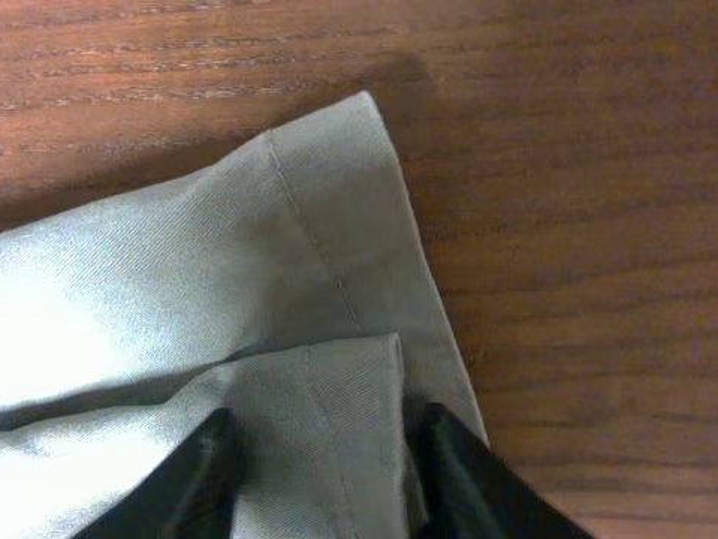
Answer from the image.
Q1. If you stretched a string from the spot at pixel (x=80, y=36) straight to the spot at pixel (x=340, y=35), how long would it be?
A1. It comes to 0.053 metres.

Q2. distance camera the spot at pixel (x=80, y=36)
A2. Maybe 0.093 metres.

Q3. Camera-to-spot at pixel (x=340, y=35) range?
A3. 0.093 metres from the camera.

